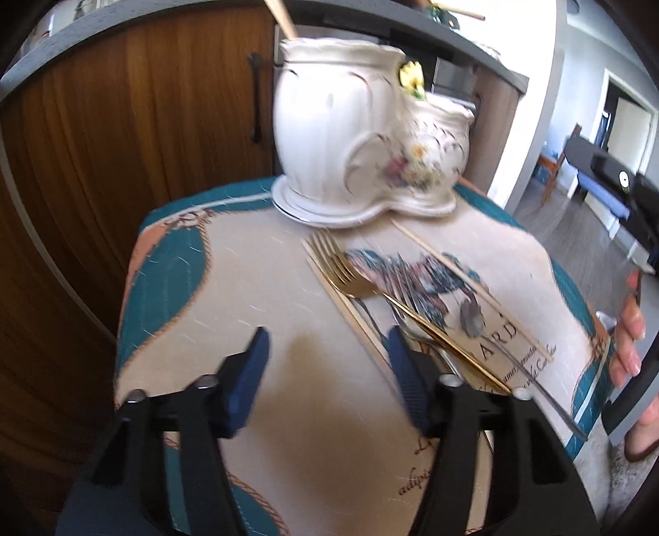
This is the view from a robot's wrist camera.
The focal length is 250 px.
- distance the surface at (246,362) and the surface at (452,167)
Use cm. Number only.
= 20.3
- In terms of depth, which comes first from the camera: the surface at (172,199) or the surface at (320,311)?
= surface at (320,311)
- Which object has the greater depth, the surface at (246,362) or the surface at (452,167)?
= surface at (452,167)
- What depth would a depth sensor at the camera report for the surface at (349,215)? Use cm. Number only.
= 19.6
